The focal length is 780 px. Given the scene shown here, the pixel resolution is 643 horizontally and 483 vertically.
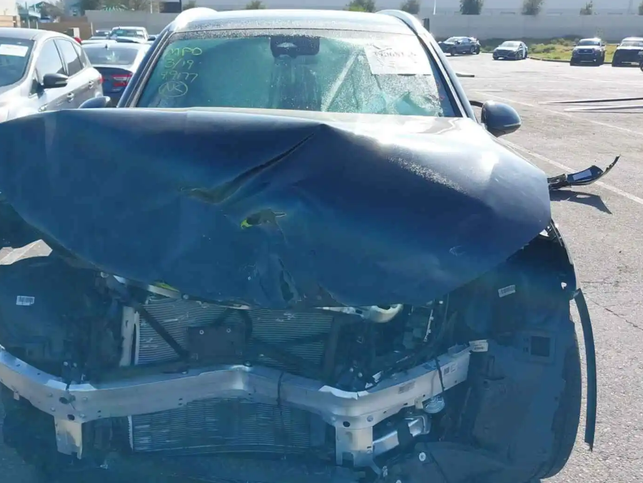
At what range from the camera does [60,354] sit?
292 centimetres

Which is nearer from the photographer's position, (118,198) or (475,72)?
(118,198)

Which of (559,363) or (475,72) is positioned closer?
(559,363)

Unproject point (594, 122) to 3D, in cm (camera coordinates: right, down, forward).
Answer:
(578, -251, 1709)

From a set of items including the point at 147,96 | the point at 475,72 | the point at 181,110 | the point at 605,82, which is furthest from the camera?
the point at 475,72

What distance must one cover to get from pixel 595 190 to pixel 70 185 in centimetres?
831

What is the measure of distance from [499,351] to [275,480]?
966 millimetres

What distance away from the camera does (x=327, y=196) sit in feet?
8.75

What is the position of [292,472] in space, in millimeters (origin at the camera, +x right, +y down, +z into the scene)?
(-107, 839, 2814)

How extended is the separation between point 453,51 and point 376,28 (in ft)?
179

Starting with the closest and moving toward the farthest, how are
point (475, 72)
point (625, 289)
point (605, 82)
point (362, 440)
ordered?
1. point (362, 440)
2. point (625, 289)
3. point (605, 82)
4. point (475, 72)

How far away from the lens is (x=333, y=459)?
2824 mm

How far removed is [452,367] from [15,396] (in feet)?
5.69

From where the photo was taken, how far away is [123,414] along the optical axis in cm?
280

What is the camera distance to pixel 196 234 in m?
2.65

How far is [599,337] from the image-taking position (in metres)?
5.29

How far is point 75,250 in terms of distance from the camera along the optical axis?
2730mm

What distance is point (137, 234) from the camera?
2715 mm

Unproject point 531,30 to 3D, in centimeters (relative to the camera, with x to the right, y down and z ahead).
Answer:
(2088, -2102, 8030)

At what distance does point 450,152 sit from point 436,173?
268 millimetres

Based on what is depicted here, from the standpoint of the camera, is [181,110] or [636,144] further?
[636,144]

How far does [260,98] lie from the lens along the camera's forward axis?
13.7 ft

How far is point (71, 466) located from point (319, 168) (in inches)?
59.6
